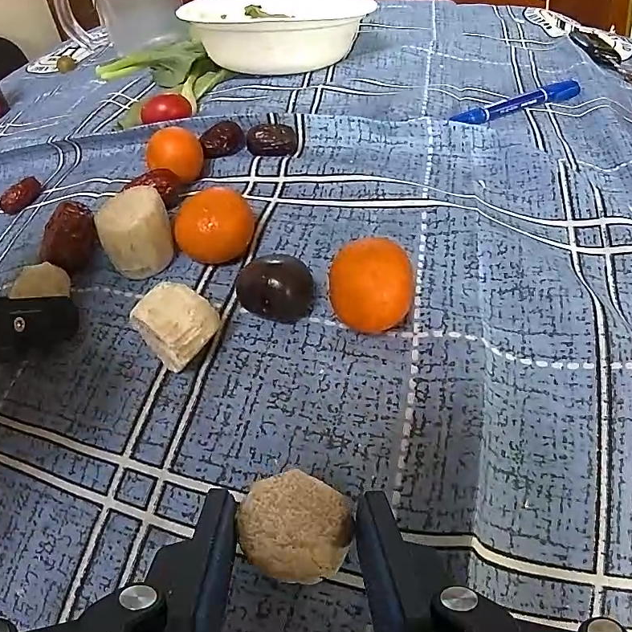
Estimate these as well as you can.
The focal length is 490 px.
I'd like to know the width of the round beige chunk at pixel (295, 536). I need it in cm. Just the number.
2.9
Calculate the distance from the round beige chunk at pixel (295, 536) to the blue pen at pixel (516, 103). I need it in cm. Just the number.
29.2
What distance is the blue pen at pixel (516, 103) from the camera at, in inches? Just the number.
10.1
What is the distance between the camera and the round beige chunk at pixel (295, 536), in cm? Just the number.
11.2
